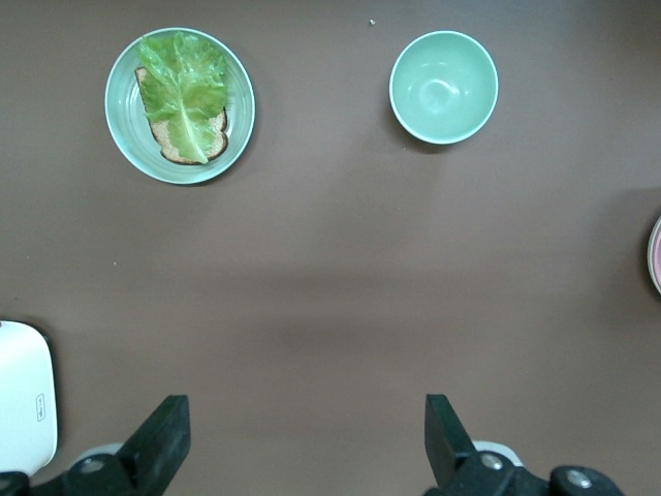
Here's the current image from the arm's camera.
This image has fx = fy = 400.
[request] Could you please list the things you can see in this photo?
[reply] There is a plate with bread and lettuce, an empty mint bowl, part of a pink round item, a white rounded device, and two black gripper fingers on a brownish-grey surface.
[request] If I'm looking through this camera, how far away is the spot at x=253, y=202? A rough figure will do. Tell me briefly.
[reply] Seen from the camera, the spot at x=253, y=202 lies at a depth of 22 in.
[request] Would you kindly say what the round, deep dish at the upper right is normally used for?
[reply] Holding or serving food
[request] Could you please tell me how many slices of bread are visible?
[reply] One slice
